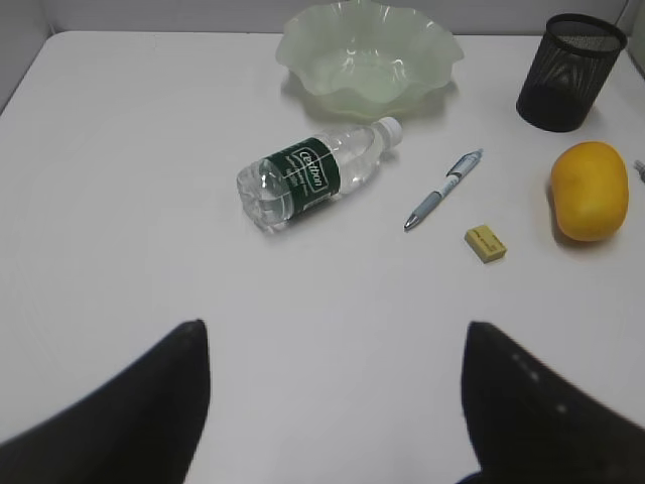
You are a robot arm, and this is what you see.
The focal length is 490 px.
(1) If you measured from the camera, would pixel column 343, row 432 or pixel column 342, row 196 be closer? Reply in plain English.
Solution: Pixel column 343, row 432 sits closer.
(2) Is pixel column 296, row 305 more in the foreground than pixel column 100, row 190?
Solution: Yes
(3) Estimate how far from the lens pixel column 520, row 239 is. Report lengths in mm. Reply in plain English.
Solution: Pixel column 520, row 239 sits about 459 millimeters away.
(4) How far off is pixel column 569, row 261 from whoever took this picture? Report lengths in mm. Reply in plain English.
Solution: It's 443 millimeters away.
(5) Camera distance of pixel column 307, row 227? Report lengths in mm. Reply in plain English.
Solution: Estimated at 457 millimeters.
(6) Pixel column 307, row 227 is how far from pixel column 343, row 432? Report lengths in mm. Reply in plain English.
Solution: Roughly 184 millimeters.
